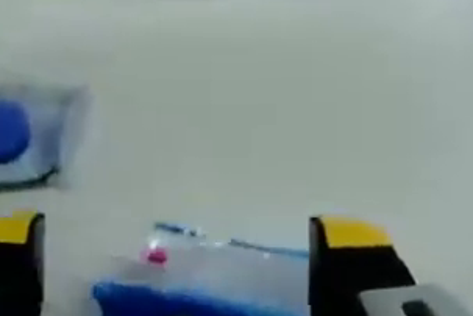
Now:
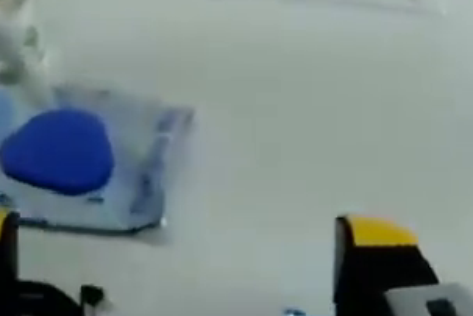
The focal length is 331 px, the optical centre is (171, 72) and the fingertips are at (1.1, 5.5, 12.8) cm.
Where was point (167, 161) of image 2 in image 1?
[67, 126]
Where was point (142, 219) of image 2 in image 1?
[47, 169]
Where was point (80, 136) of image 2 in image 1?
[4, 121]
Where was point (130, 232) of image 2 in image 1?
[39, 181]
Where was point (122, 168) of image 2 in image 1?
[36, 138]
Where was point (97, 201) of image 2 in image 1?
[16, 164]
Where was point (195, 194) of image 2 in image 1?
[96, 152]
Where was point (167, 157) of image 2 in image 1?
[67, 123]
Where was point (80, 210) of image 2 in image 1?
[4, 173]
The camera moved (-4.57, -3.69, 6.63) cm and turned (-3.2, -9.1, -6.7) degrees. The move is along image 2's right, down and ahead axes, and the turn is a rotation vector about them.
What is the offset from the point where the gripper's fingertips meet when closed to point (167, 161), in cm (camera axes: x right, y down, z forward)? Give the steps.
Match in image 1: (67, 126)
Lens distortion: small
Without the rotation = (67, 126) rotated by (3.2, 9.1, 6.7) degrees = (119, 97)
Disparity in y = 97 - 161 = -64 px
Pixels from centre = 97 - 72 = 25 px
Depth = (focal length * move down - pixels from centre * move ahead) / disparity = (331 * (-3.69) - 25 * 6.63) / (-64) = (-1221.39 - 165.75) / (-64) = -1387.14 / (-64) = 21.7 cm
Right of the camera: about -0.3 cm
Down from the camera: about 6.0 cm
Offset = (right, down, depth) - fingertips = (-0.3, 6.0, 21.7) - (1.1, 5.5, 12.8) = (-1.4, 0.5, 8.9) cm
Between the fingers? no
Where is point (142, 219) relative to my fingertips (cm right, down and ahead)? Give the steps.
Match in image 1: (47, 169)
Lens distortion: significant, but it mostly cancels in the depth
Without the rotation = (47, 169) rotated by (3.2, 9.1, 6.7) degrees = (97, 134)
Disparity in y = 134 - 219 = -85 px
Pixels from centre = 134 - 72 = 62 px
Depth = (focal length * move down - pixels from centre * move ahead) / disparity = (331 * (-3.69) - 62 * 6.63) / (-85) = (-1221.39 - 411.06) / (-85) = -1632.45 / (-85) = 19.2 cm
Right of the camera: about -1.8 cm
Down from the camera: about 9.2 cm
Offset = (right, down, depth) - fingertips = (-1.8, 9.2, 19.2) - (1.1, 5.5, 12.8) = (-2.9, 3.7, 6.4) cm
Between the fingers? no
